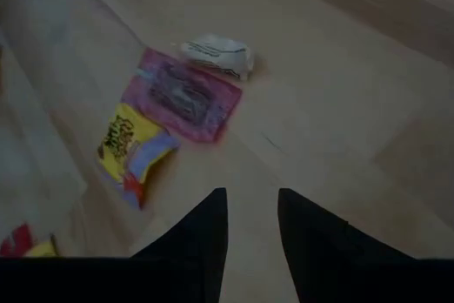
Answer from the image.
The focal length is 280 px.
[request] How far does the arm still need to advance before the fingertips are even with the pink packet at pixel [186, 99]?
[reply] Ignoring sideways offset, the pink packet at pixel [186, 99] is ahead of the fingertips along the tool axis by 0.14 m.
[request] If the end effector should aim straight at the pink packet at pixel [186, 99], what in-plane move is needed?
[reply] The end effector points straight at the pink packet at pixel [186, 99] after shifting 0.05 m to the left and 0.01 m up.
